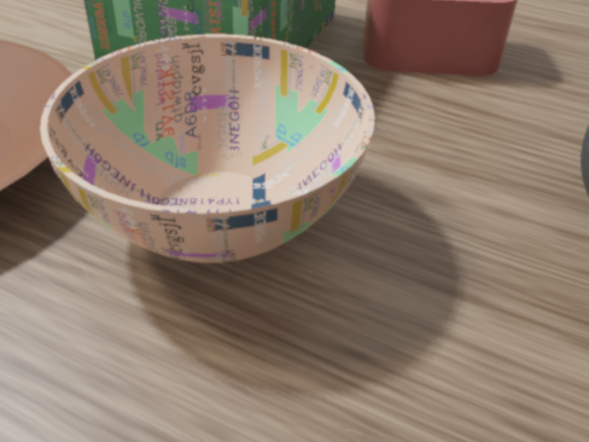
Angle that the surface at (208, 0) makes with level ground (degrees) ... 90
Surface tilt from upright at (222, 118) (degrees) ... 37
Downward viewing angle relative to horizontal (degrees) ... 42
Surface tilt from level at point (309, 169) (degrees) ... 50
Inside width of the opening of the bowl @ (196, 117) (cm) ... 12
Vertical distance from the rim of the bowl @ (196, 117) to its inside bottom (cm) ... 5
